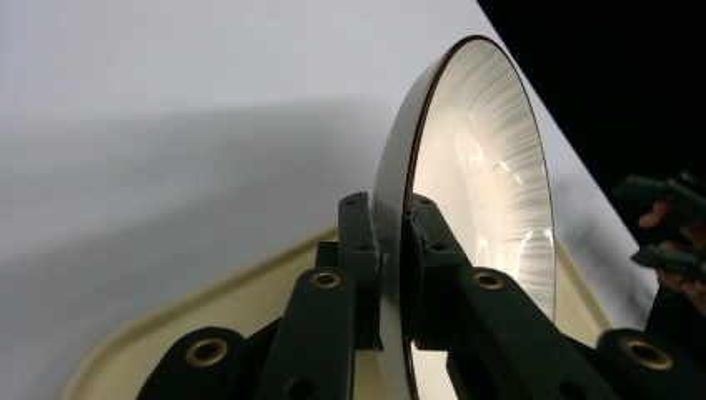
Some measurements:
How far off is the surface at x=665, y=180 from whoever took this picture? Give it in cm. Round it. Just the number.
37

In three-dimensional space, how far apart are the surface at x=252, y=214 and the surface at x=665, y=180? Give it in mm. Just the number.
415

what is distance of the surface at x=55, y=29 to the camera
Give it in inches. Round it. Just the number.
7

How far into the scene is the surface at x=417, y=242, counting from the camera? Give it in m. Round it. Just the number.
0.08

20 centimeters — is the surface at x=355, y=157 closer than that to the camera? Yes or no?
no

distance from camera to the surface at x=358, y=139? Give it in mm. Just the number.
279

